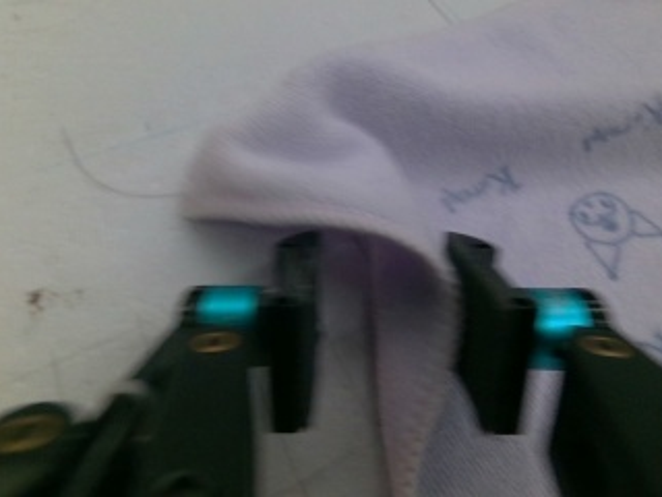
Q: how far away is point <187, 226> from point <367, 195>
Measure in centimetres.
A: about 5.2 cm
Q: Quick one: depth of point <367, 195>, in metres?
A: about 0.099 m
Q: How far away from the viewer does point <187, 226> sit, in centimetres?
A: about 12.1 cm
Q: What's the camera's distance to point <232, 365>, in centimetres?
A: about 6.3 cm
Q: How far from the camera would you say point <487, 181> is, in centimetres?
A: about 12.4 cm
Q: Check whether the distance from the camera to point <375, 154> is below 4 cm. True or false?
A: false
